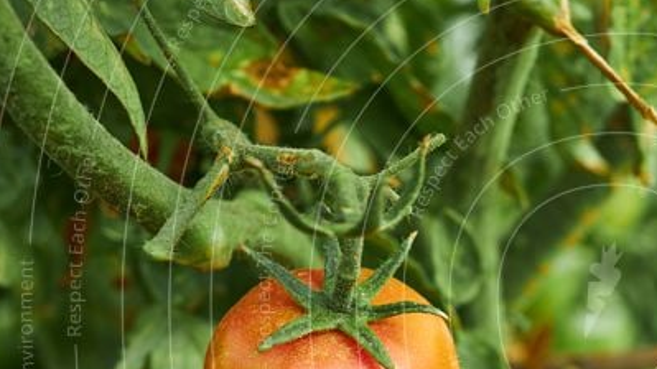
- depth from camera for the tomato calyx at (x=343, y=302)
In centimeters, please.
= 54.1
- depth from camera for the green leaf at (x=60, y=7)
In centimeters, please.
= 54.3
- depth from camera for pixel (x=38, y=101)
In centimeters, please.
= 53.5
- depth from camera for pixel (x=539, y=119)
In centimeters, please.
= 65.5
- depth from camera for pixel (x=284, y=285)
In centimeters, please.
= 54.2
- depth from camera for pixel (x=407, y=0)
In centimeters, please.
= 67.0
